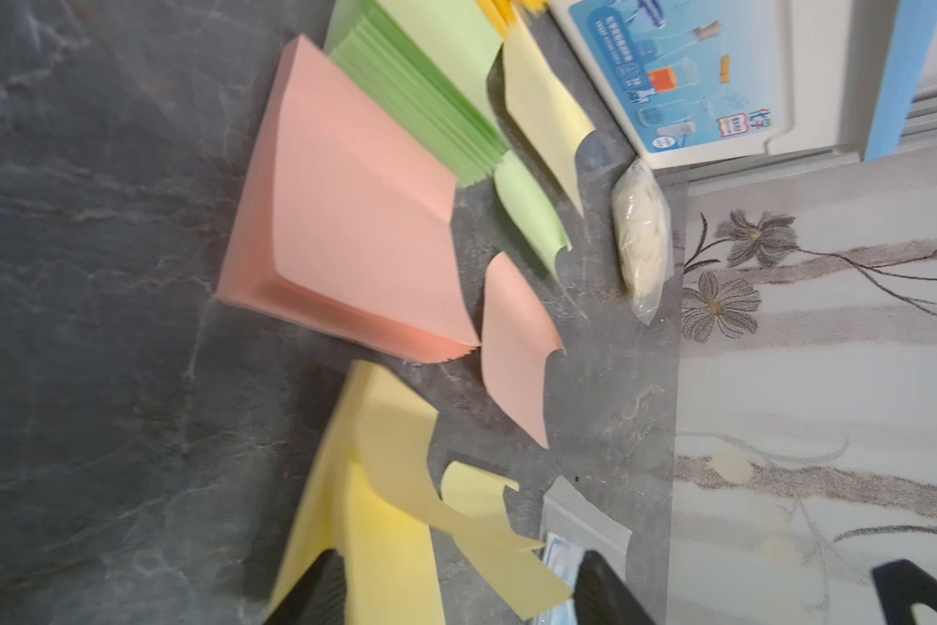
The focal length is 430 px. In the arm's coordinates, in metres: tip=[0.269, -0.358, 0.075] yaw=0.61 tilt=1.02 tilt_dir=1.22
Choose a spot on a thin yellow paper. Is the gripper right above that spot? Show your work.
Thin yellow paper: at (543, 108)
Going straight down, the gripper lands at: (328, 525)
Error right in the picture ≈ 0.161 m
Error up in the picture ≈ 0.184 m
Picture right, in the arm's axes = (cos(yaw), sin(yaw)) = (cos(0.61), sin(0.61)) = (0.820, 0.573)
Picture up, in the arm's axes = (-sin(yaw), cos(yaw)) = (-0.573, 0.820)
Move = error right × picture right + error up × picture up = 0.161 × (0.820, 0.573) + 0.184 × (-0.573, 0.820) = (0.027, 0.243) m
Goal = tip + move = (0.269, -0.358) + (0.027, 0.243) = (0.296, -0.115) m
Distance to move = √(0.027² + 0.243²) = 0.244 m
Lined up (within 0.02 m)? 0.244 ≥ 0.02, so no
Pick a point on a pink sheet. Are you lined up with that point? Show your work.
Pink sheet: at (338, 256)
Going straight down, the gripper lands at: (328, 525)
Error right in the picture ≈ -0.002 m
Error up in the picture ≈ 0.071 m
Picture right, in the arm's axes = (cos(yaw), sin(yaw)) = (cos(0.61), sin(0.61)) = (0.820, 0.573)
Picture up, in the arm's axes = (-sin(yaw), cos(yaw)) = (-0.573, 0.820)
Move = error right × picture right + error up × picture up = -0.002 × (0.820, 0.573) + 0.071 × (-0.573, 0.820) = (-0.042, 0.057) m
Goal = tip + move = (0.269, -0.358) + (-0.042, 0.057) = (0.227, -0.301) m
Distance to move = √((-0.042)² + 0.057²) = 0.071 m
Lined up (within 0.02 m)? 0.071 ≥ 0.02, so no
